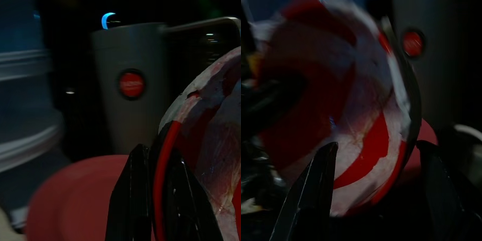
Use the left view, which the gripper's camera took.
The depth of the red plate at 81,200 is 292 mm.
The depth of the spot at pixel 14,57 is 255 mm.
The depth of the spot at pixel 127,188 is 72 mm.
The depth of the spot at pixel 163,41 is 319 mm.
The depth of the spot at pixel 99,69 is 349 mm.
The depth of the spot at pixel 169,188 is 73 mm.
